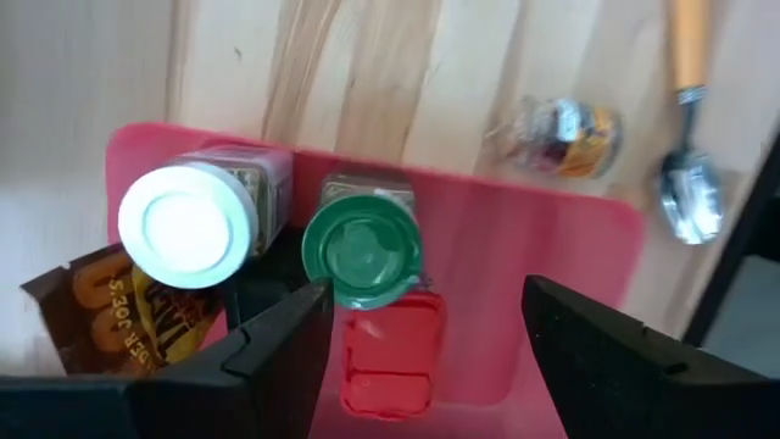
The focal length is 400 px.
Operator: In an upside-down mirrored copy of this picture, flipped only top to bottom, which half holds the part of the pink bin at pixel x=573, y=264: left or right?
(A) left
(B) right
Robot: B
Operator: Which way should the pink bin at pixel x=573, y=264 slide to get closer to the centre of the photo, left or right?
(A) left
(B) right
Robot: A
